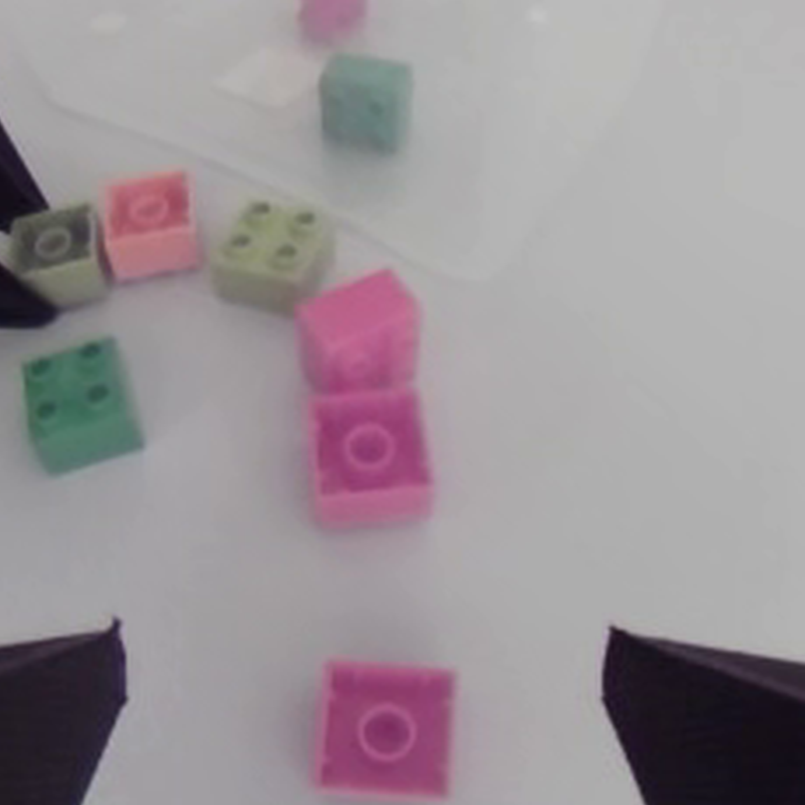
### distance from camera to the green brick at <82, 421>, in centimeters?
Close to 21.8cm.

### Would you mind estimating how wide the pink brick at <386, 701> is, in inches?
About 1.2in.

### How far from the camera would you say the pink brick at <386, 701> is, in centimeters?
18.1cm or so.

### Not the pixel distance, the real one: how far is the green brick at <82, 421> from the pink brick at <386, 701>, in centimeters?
It's about 11.6cm.

